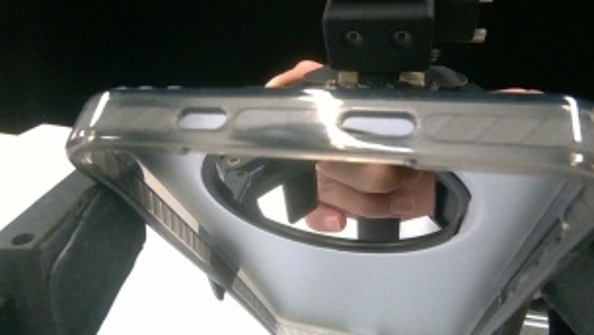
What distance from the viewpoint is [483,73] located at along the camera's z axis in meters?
1.085

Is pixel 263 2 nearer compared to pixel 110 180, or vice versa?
pixel 110 180

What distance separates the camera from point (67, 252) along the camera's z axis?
0.065m

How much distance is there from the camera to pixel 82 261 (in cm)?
6.9

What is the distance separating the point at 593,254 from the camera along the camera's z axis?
7.2cm

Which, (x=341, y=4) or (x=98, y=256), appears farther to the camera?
(x=341, y=4)

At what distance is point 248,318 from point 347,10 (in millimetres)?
190

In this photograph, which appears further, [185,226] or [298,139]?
[185,226]

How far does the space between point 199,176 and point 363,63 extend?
0.131 m

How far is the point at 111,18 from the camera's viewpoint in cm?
121.5

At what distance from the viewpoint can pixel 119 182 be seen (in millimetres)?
72

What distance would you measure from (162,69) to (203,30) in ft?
0.602

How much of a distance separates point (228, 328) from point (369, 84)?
0.544 ft

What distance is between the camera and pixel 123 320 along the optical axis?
0.835 feet

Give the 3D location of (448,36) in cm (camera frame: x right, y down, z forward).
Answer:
(7.7, -6.7, 21.5)

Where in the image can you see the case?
(355, 298)

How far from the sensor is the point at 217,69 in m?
1.231

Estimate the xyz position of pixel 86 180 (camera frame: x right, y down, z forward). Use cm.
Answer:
(-3.8, 0.2, 7.5)
